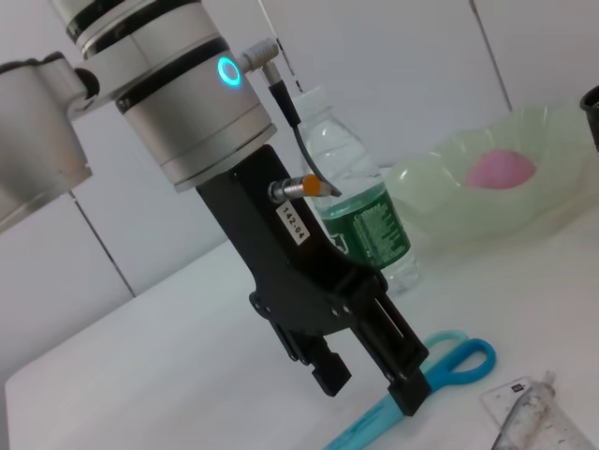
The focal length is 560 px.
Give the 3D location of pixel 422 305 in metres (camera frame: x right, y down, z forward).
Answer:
(0.089, 0.060, 0.430)

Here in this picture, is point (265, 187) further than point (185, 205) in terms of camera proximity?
No

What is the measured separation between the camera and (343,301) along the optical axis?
0.257m

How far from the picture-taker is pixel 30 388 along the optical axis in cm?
67.3

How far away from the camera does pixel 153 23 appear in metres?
0.235

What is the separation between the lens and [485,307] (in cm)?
38.6

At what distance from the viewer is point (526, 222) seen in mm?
471

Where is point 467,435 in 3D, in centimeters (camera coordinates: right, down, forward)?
(8.0, 10.4, 28.4)

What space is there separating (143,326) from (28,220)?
24.3 cm

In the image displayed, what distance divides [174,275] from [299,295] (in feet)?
2.012

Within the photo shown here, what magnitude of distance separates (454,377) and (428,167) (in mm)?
334

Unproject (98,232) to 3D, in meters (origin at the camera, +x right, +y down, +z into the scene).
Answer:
(-0.302, 0.010, 0.832)

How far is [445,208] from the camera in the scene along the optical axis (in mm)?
472

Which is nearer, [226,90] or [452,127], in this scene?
[226,90]

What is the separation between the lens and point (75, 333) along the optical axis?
82.7 centimetres

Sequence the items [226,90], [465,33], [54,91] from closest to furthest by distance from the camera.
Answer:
[54,91]
[226,90]
[465,33]

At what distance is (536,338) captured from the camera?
1.084 ft

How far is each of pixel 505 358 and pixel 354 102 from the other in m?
0.600

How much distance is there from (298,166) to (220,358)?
518 millimetres

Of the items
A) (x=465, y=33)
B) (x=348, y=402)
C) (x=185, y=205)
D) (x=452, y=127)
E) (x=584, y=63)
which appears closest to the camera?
(x=348, y=402)

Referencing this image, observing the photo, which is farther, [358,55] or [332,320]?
[358,55]

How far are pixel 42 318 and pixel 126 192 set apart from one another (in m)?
0.211

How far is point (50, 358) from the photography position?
747 millimetres
